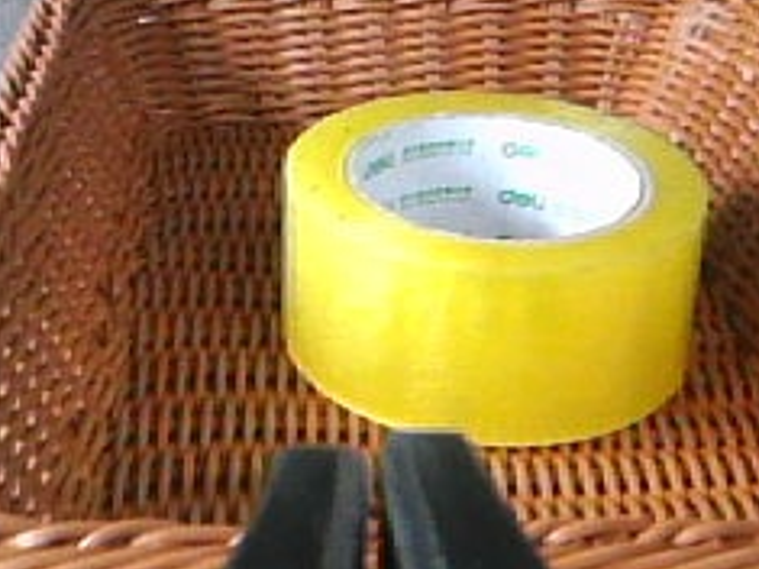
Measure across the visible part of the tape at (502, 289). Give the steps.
Actual size ≈ 10.4 cm
Opposite edges: (285, 241), (692, 294)
Size in the image = sqrt((692 - 285)^2 + (294 - 241)^2) = 410 px
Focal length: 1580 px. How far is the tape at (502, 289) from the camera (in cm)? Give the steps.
Distance = focal length * actual size / size in the image = 1580 * 10.4 / 410 = 40.1 cm
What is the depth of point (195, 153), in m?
0.540
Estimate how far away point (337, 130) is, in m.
0.440
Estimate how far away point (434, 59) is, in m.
0.563
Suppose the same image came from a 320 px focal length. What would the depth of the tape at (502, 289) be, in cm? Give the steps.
Distance = focal length * actual size / size in the image = 320 * 10.4 / 410 = 8.1 cm
